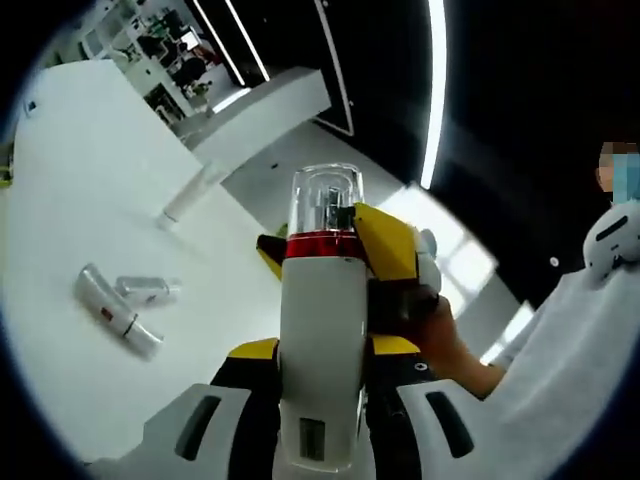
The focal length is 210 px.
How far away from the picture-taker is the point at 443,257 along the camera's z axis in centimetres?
240.1

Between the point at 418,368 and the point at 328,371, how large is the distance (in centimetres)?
3.7

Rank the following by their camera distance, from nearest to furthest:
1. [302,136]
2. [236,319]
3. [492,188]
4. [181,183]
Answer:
[236,319]
[181,183]
[492,188]
[302,136]

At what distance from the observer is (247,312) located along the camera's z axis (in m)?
0.476

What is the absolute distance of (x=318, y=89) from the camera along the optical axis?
2.654 meters

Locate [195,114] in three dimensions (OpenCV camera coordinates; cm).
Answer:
(-134.2, -131.4, 163.3)

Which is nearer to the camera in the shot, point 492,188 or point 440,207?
point 492,188

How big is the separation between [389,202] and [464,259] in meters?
1.313

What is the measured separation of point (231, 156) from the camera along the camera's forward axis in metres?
2.661

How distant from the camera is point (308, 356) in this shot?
0.080 m

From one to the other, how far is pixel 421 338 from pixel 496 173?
102.56 inches

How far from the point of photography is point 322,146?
3512 mm

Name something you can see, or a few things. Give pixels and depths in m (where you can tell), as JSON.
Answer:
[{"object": "table", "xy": [90, 199]}, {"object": "pump bottle", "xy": [320, 330], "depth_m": 0.083}]

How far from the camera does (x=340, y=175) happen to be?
0.098m

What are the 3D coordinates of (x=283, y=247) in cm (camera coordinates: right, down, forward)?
(-2.2, 0.4, 11.2)

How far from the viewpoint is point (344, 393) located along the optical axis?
7.4cm

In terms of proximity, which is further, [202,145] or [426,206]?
[426,206]

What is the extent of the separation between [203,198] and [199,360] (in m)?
0.660
